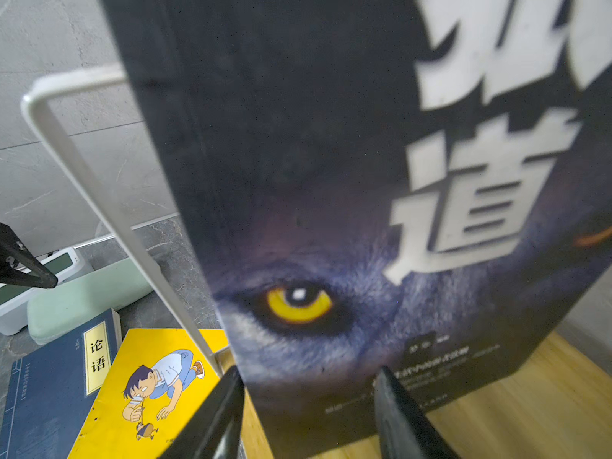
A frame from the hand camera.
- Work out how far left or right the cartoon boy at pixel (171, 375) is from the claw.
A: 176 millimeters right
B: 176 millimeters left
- B
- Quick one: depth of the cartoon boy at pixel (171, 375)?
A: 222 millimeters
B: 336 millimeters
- B
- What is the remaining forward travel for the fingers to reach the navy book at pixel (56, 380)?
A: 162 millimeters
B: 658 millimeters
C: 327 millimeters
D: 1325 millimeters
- A
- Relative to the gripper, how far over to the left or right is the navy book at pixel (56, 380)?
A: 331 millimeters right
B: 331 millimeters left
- B
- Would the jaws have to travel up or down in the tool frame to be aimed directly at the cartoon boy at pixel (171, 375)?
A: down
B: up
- A
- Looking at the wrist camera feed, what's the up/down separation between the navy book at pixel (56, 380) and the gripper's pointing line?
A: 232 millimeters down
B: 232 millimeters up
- A
